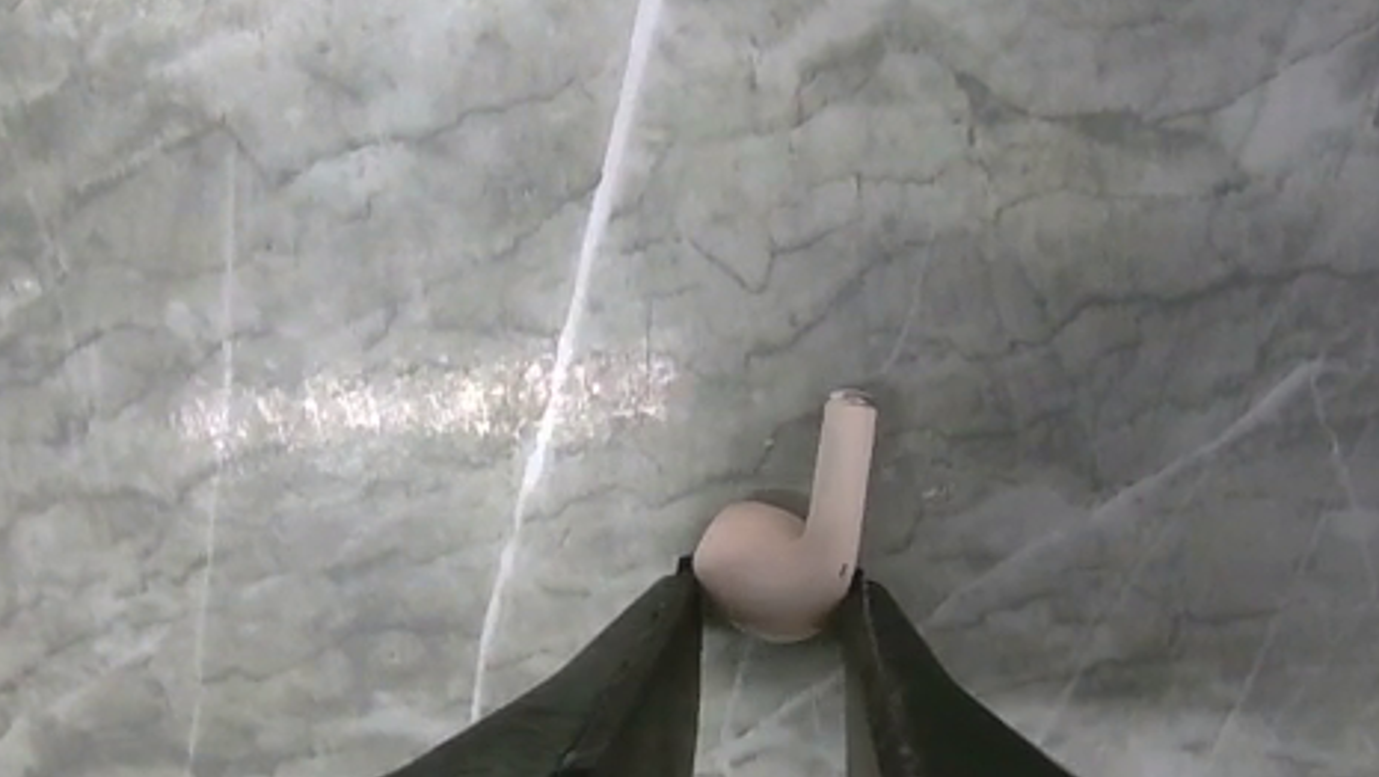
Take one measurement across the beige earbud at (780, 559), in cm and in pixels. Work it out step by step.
Actual span ~ 2.7 cm
Opposite edges: (725, 616), (870, 467)
Apparent span = sqrt((870 - 725)**2 + (616 - 467)**2) = 208 px
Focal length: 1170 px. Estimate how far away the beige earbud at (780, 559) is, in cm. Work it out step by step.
Depth = focal length * actual span / apparent span = 1170 * 2.7 / 208 = 15.2 cm
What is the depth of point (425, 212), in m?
0.135
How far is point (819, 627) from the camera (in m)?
0.149
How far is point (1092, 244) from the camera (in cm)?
13.1
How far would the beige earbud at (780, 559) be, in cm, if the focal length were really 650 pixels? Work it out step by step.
Depth = focal length * actual span / apparent span = 650 * 2.7 / 208 = 8.4 cm
